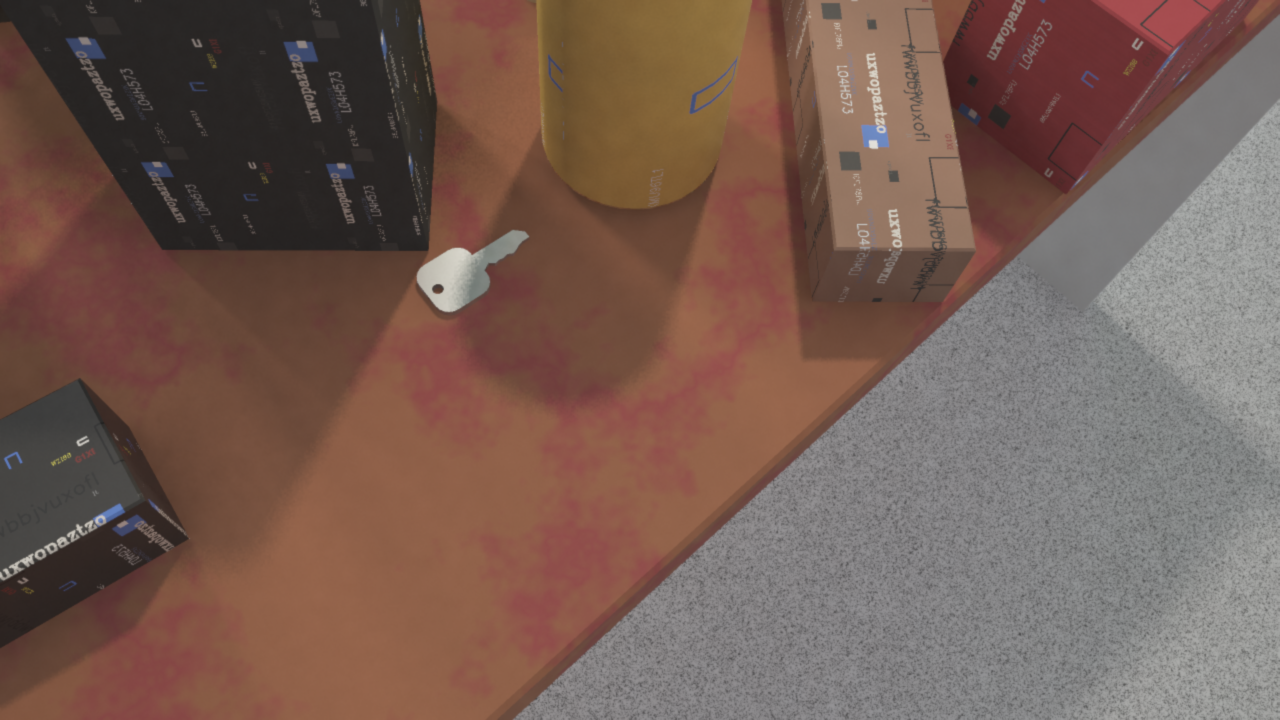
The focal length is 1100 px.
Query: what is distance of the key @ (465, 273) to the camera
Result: 37.7 cm
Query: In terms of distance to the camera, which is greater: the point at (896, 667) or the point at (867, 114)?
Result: the point at (896, 667)
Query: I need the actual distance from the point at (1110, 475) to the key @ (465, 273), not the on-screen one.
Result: 98.7 cm
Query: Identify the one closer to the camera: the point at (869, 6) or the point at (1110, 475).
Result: the point at (869, 6)
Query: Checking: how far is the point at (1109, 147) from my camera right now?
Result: 40.5 cm
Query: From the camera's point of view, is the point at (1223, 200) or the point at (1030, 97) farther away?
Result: the point at (1223, 200)
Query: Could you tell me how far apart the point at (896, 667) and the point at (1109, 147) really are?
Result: 77.6 cm
